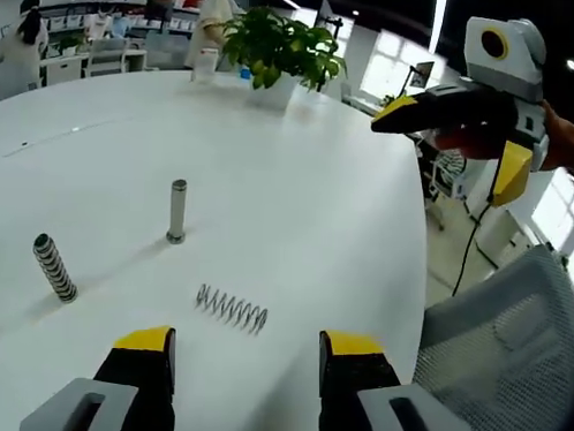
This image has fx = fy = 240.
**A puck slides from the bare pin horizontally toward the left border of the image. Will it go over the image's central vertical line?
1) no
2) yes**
1)

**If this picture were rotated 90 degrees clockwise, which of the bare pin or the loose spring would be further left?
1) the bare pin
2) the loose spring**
2)

